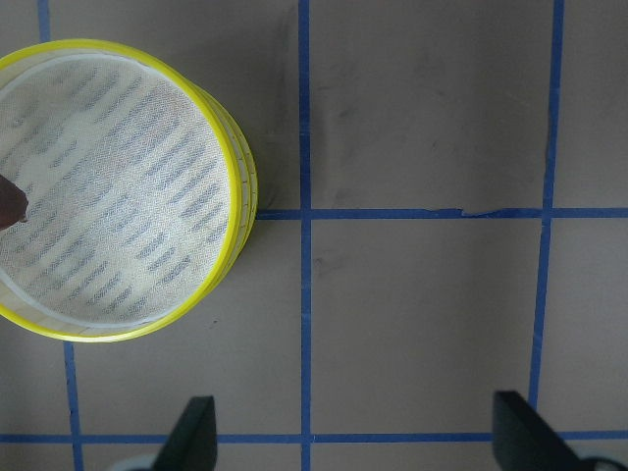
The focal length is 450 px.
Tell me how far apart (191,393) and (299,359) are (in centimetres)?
11.9

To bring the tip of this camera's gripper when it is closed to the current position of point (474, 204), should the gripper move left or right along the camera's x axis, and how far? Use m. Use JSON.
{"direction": "right", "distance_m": 0.141}

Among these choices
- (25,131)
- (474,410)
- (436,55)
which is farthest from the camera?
(474,410)

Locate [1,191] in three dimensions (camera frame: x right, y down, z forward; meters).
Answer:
(-0.222, -0.028, 0.314)

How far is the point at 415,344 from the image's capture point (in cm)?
46.6

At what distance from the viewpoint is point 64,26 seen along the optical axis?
41.9cm

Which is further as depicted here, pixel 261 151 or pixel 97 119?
pixel 261 151

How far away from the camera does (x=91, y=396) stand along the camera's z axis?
1.549ft

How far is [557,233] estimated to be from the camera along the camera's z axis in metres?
0.449

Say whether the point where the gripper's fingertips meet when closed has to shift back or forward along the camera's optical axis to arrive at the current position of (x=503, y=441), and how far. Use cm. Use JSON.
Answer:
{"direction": "back", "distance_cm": 2.3}

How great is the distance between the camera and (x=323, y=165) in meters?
0.438

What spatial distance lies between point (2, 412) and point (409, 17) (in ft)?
1.883

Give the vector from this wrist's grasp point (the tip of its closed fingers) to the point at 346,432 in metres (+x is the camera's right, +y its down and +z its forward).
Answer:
(0.018, 0.151, 0.320)

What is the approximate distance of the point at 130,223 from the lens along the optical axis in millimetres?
358

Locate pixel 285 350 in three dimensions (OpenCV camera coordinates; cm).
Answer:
(-3.6, 12.2, 46.6)

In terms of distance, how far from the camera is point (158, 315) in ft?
1.194

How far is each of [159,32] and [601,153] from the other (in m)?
0.435

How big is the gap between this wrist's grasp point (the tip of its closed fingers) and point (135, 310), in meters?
0.261

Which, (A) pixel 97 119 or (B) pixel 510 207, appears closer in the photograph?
(A) pixel 97 119

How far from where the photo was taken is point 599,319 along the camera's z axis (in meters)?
0.463

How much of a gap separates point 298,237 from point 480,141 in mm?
198

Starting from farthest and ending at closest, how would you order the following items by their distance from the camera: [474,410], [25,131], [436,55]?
[474,410] > [436,55] > [25,131]

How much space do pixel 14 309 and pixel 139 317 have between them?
8.9 cm

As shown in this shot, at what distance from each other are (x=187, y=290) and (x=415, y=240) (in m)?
0.222

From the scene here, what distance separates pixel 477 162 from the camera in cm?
43.9

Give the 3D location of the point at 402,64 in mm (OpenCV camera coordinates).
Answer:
(78, -158, 425)

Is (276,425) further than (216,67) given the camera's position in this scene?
Yes
